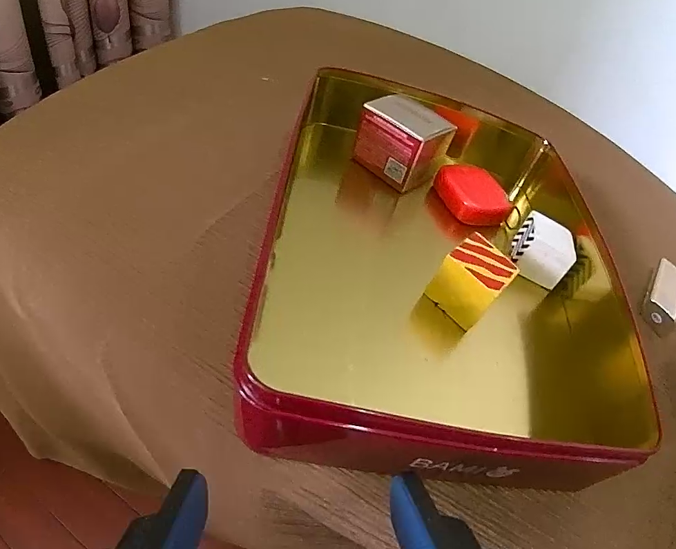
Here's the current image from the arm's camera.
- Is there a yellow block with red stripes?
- Yes, there is.
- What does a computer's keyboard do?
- It lets a user type text and commands into the computer.
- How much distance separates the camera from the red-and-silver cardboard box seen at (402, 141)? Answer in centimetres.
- 24.1 centimeters
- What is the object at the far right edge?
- Block
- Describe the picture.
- An open red tin with a shiny gold interior sits on a brown cloth-covered table, holding a small box, a red rounded item and two patterned blocks, with gripper tips visible at the bottom.
